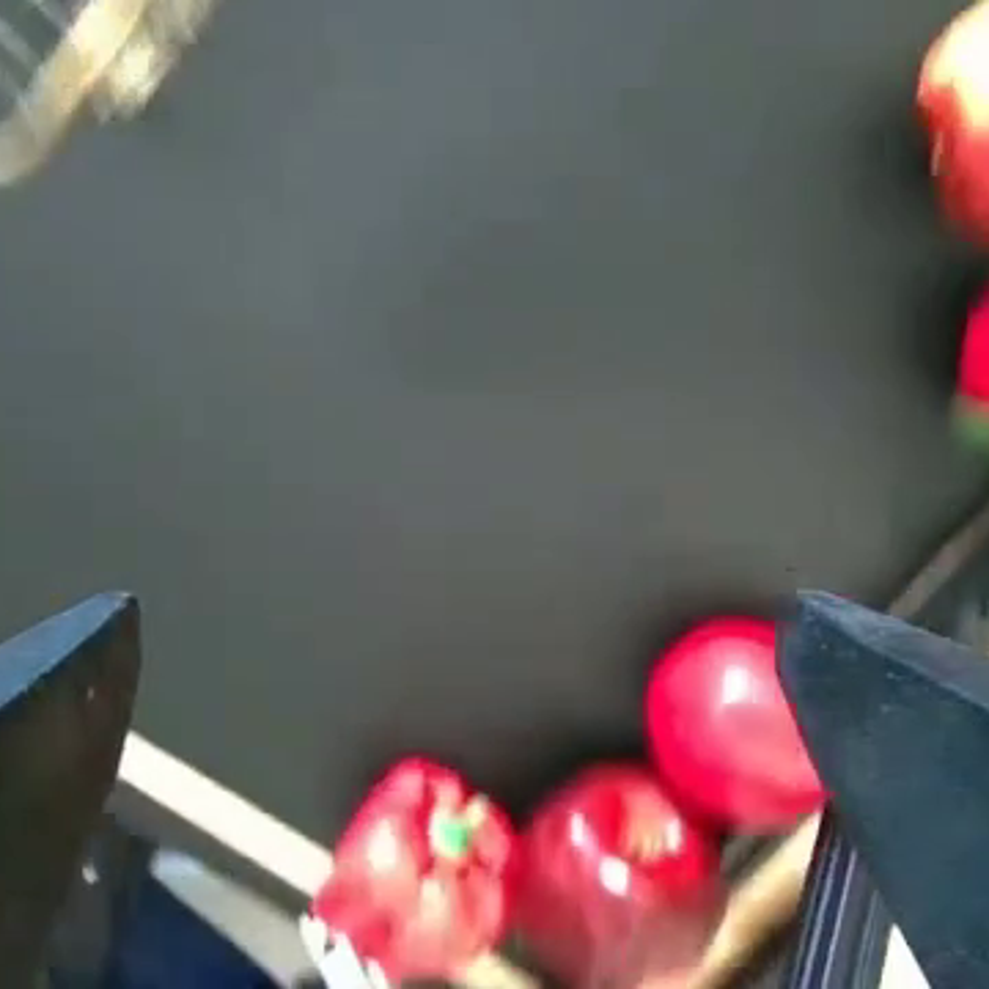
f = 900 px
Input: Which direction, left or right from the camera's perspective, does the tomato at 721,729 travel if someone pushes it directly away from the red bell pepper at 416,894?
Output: right
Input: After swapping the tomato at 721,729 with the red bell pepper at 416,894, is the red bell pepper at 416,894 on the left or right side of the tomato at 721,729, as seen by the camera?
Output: right
